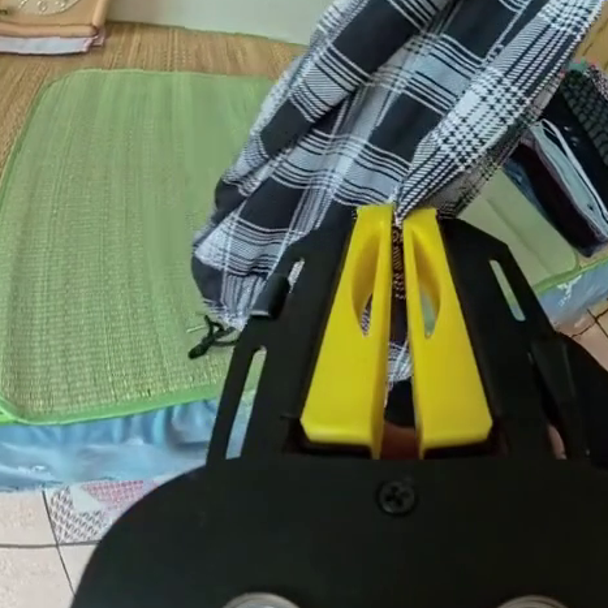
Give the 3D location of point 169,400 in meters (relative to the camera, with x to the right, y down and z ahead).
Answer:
(-0.148, 0.108, 0.397)

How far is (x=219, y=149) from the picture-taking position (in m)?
0.61

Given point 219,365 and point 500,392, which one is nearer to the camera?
point 500,392

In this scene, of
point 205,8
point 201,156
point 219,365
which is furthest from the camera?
point 205,8

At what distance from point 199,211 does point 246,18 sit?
73.4cm

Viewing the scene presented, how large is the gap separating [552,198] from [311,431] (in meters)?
1.01

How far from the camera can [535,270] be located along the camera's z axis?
67.2 cm

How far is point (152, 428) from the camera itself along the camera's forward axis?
0.40 m

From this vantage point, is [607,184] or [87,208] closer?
[87,208]

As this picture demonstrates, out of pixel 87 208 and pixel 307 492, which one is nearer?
pixel 307 492

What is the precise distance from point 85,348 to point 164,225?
0.20 meters

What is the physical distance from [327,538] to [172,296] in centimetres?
44.0

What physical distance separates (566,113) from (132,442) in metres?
1.10

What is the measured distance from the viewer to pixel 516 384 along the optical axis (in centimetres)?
6.6

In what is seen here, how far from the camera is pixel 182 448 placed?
17.11 inches

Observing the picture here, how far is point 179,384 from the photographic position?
1.336 ft

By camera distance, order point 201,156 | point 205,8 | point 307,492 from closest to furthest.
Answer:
1. point 307,492
2. point 201,156
3. point 205,8

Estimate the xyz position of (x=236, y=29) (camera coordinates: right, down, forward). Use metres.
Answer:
(-0.243, -0.765, 0.871)

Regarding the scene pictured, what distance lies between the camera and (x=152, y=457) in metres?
0.44

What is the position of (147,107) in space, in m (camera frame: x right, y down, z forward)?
(-0.322, -0.353, 0.622)

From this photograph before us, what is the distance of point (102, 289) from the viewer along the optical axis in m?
0.43

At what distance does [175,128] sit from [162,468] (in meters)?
0.55

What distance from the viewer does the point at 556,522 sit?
0.04 metres
